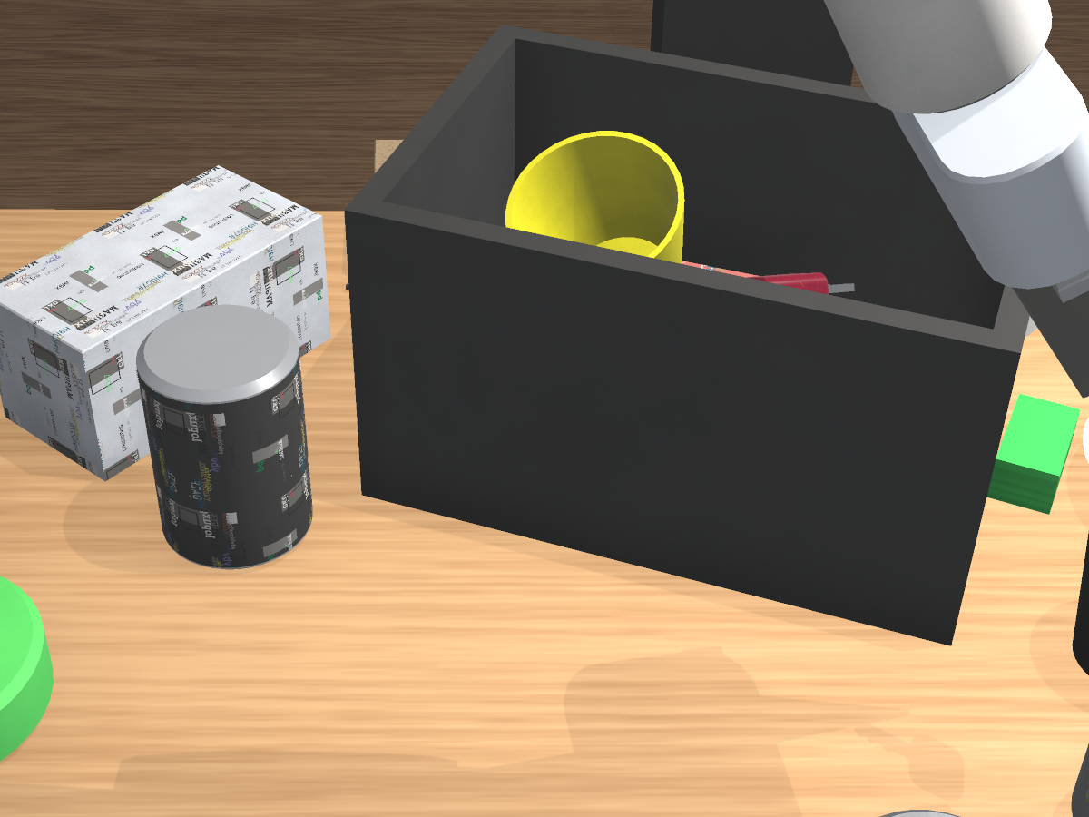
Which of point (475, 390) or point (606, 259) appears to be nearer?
point (606, 259)

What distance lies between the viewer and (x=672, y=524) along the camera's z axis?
818 millimetres

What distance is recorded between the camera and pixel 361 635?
80.2 cm

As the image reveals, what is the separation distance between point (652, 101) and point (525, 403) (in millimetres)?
198

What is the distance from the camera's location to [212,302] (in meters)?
0.89

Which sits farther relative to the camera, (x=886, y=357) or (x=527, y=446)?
(x=527, y=446)

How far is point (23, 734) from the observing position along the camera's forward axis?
74.2 centimetres

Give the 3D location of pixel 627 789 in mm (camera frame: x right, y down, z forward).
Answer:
(35, 162, 735)

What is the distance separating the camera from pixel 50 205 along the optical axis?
87.77 inches

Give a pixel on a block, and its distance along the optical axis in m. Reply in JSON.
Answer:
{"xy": [1033, 453], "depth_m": 0.875}

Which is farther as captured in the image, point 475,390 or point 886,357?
point 475,390

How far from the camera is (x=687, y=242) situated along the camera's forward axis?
0.95 m

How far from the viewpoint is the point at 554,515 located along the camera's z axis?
84.1 centimetres

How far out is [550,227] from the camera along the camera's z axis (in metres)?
0.87

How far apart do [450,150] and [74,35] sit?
192.4 cm

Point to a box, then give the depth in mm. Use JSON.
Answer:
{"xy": [135, 287], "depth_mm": 875}

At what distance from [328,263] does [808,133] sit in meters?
0.31

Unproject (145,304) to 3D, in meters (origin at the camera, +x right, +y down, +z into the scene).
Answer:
(-0.200, -0.052, 0.863)

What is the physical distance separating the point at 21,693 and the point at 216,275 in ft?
0.82
